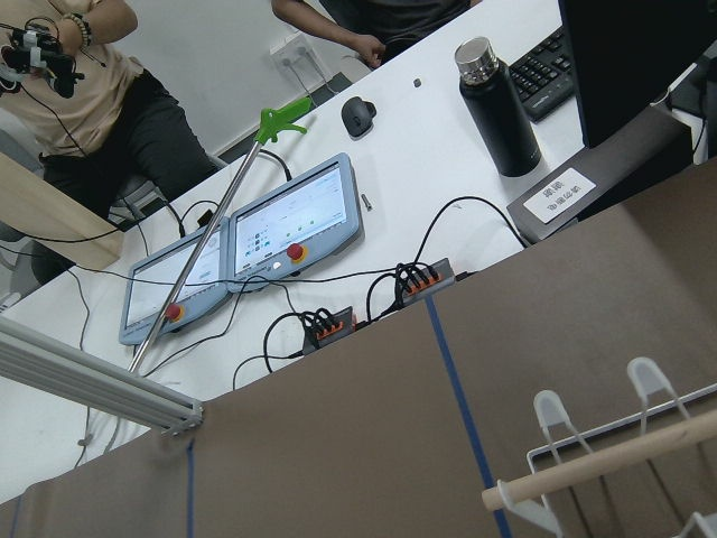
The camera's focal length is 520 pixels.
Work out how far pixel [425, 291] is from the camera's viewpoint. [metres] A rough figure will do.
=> approx. 0.76m
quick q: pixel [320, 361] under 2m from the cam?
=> yes
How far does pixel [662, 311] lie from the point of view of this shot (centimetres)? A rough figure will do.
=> approx. 51cm
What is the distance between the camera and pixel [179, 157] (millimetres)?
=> approx. 1398mm
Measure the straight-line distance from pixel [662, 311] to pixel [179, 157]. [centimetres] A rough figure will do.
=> approx. 123cm
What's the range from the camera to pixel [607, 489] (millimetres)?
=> approx. 460mm
